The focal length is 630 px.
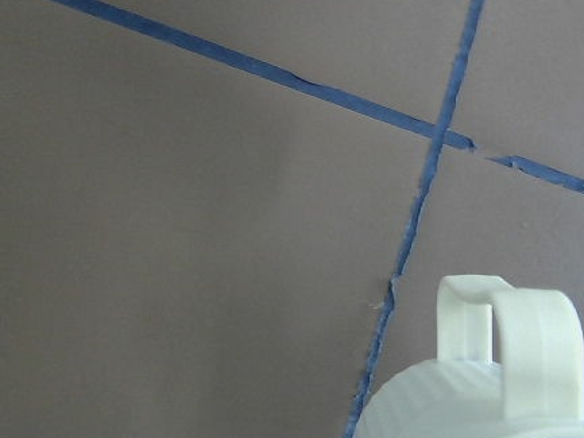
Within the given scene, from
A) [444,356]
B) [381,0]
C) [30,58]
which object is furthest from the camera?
[381,0]

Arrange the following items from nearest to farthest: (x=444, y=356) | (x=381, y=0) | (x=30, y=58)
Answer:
(x=444, y=356) → (x=30, y=58) → (x=381, y=0)

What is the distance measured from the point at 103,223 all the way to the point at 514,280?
285 millimetres

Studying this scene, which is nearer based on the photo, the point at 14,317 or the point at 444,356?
the point at 444,356

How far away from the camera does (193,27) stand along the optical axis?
0.41 meters

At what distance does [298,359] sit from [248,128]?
157 millimetres

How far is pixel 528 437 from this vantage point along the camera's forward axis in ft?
0.47

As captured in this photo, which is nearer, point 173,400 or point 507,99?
point 173,400

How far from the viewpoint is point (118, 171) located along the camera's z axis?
0.40 metres

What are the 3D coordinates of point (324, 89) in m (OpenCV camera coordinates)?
(0.022, -0.086, 0.419)

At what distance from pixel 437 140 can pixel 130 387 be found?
0.26 m

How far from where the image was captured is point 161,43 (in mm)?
402

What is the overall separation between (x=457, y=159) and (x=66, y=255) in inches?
10.48

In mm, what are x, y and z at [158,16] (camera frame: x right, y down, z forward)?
(-83, -127, 401)

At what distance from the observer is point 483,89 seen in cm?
43.8

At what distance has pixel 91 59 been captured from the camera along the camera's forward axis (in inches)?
15.57

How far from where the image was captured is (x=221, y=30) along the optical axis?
0.41 metres

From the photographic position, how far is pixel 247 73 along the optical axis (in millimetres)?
411

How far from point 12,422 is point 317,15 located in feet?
1.06

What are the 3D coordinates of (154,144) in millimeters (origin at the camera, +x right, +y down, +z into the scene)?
(-87, -47, 402)

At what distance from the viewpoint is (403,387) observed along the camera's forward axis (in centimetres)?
20.0

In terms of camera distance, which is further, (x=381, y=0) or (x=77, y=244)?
(x=381, y=0)

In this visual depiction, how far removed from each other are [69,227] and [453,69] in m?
0.28
